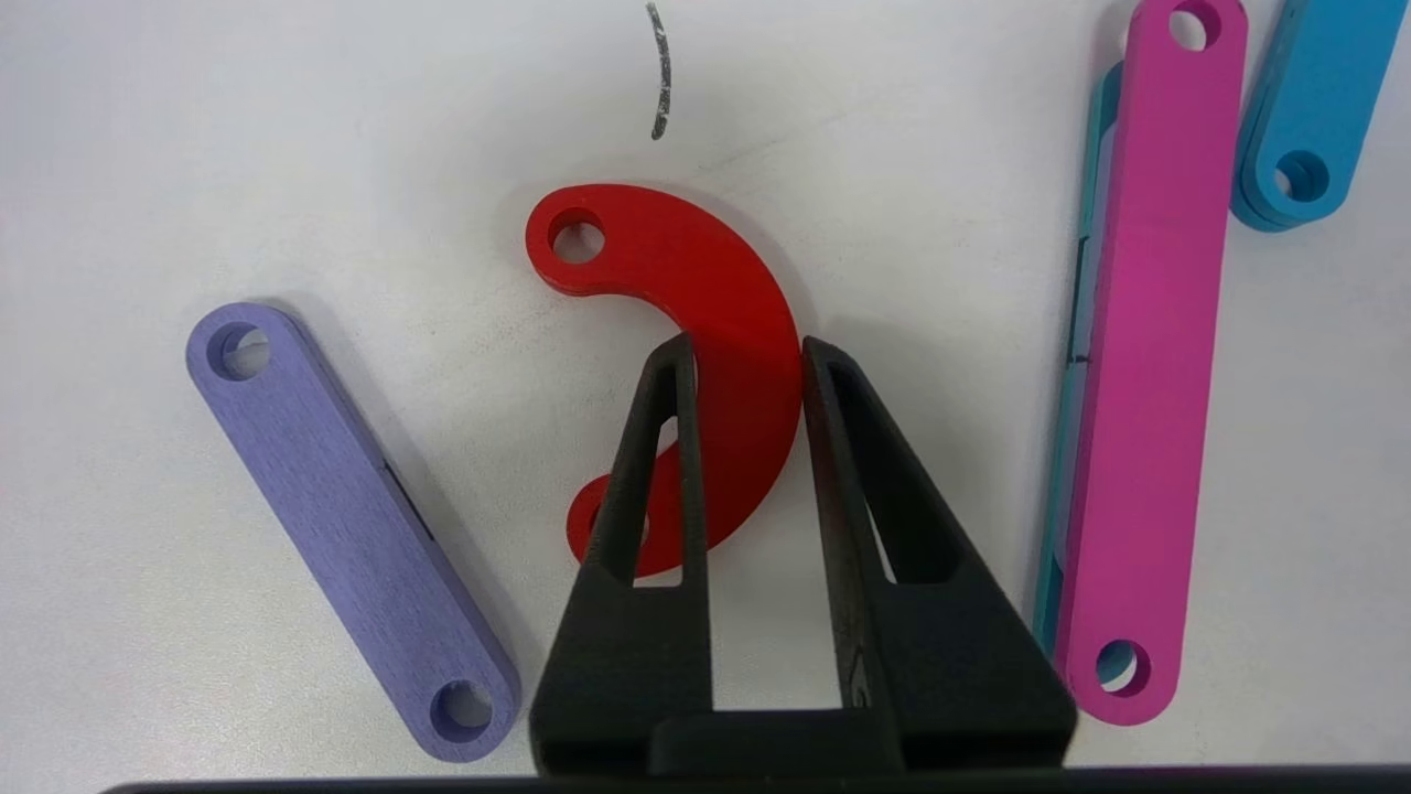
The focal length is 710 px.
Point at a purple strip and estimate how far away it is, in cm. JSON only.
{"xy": [347, 530], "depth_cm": 11.9}
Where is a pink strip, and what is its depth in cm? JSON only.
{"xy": [1152, 365], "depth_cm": 12.2}
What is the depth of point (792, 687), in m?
0.129
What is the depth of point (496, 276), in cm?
13.2
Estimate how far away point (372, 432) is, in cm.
12.9
